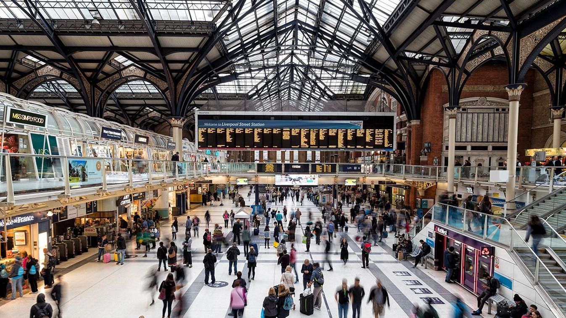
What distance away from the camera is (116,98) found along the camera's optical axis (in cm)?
3644

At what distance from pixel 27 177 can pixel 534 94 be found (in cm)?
2884

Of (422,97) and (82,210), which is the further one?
(422,97)

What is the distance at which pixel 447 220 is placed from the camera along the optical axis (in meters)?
12.3

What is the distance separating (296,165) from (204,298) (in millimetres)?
14914

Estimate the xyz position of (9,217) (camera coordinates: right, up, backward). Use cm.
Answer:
(-938, -202, -1067)

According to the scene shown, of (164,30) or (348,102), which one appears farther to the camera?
(348,102)

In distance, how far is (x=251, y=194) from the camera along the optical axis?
4375 cm

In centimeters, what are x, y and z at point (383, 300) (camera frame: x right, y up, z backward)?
(253, -356, -783)

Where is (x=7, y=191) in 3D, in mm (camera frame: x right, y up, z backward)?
(-5876, -694, -6633)

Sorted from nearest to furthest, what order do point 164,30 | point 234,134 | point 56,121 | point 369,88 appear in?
point 56,121
point 164,30
point 234,134
point 369,88

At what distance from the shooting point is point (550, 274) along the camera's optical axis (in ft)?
24.2

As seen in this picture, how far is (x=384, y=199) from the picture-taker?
3150cm

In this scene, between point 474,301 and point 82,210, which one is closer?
point 474,301

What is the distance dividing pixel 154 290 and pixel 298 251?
7122 millimetres

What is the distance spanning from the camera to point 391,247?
16.5 metres

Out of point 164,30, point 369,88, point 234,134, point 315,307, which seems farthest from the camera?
point 369,88

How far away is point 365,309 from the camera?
904 cm

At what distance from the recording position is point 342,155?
35.7 m

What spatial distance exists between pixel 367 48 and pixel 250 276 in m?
20.1

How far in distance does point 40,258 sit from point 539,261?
17.0 m

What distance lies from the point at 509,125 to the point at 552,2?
5160 mm

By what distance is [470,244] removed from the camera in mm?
10820
